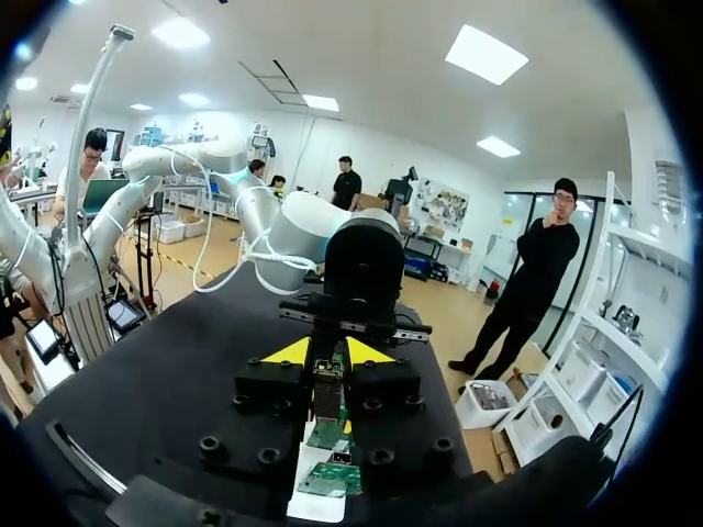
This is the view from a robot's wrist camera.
The 3D distance between the surface at (491,148) and the module at (326,384) comes to 4.18 m.
The 3D distance between the surface at (178,216) and the surface at (483,376) comes to 4.22 m.
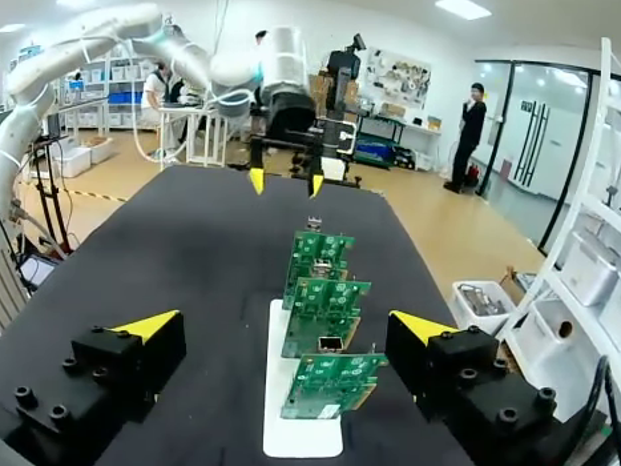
The 3D distance between the cards at (322,329) and the surface at (346,19) comes to 4.75 m.
The 3D distance between the surface at (414,39) and the surface at (136,253) comes to 4.98 m.
